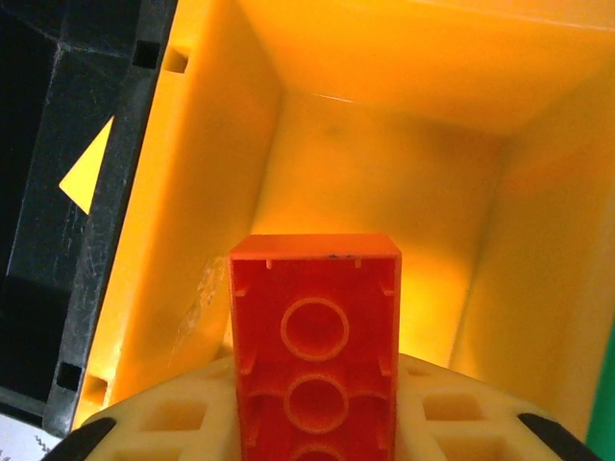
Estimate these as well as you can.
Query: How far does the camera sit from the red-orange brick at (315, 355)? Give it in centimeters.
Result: That's 6.5 centimeters.
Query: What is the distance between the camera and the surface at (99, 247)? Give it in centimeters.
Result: I'd say 9.9 centimeters.
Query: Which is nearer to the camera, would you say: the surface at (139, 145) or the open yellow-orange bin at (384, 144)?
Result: It's the surface at (139, 145).
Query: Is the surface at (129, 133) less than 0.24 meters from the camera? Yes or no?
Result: Yes.
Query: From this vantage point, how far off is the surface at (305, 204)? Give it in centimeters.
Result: The camera is 16.6 centimeters from the surface at (305, 204).
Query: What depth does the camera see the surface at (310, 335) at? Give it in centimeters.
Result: That's 6.8 centimeters.
